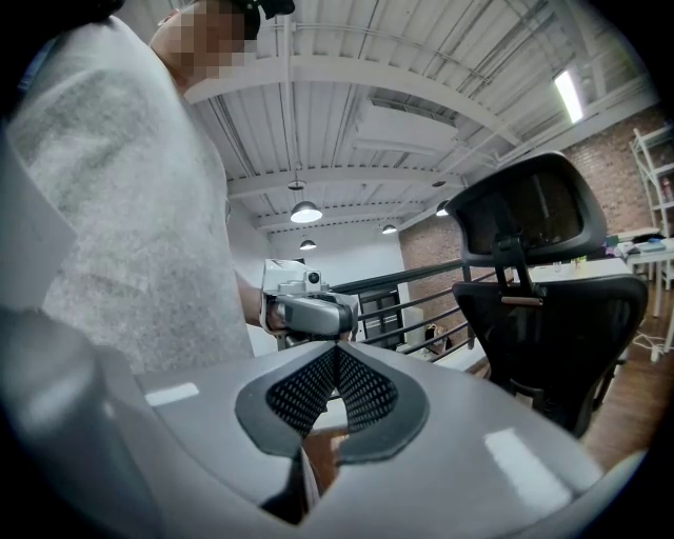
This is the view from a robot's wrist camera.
> Please tell me the depth of point (284,147) as seen from the camera. In centimeters, please.
roughly 202 cm
> Please determine whether point (437,232) is closer to the camera than point (228,174).
nope
> Looking at this photo, what's the depth of point (473,343), in centimeters?
roughly 114 cm
> camera to point (419,285) distance pls
In centimeters, please.
roughly 622 cm
> Check: point (294,186) nearer than 530 cm to camera?
yep
> How far is point (450,164) from where the picture was taken, in centimeters?
roughly 285 cm
> How far is point (294,186) away from point (419,285), in centimeters?
roughly 605 cm
> So how far is point (473,343) from point (228,174), in centimeters?
roughly 405 cm
